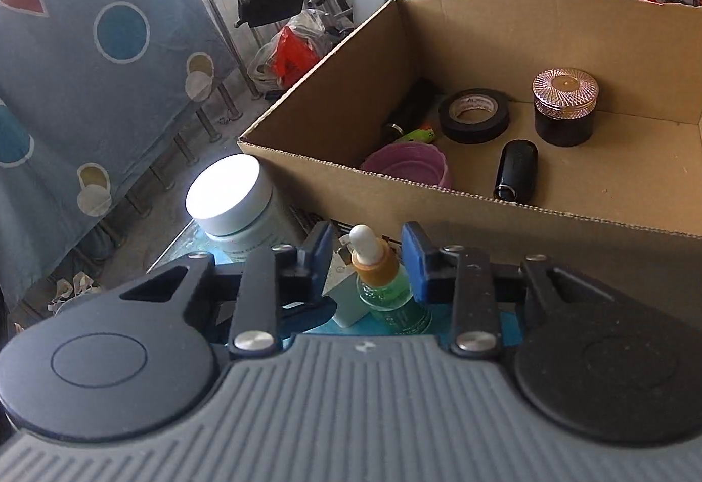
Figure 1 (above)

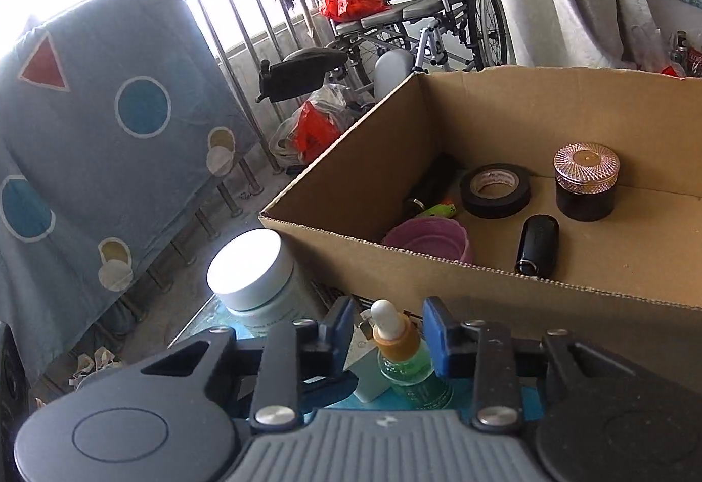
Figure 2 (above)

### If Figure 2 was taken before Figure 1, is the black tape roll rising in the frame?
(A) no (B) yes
B

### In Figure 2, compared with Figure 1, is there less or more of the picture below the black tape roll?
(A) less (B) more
A

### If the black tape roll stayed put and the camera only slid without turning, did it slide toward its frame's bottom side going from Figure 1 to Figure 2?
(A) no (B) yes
A

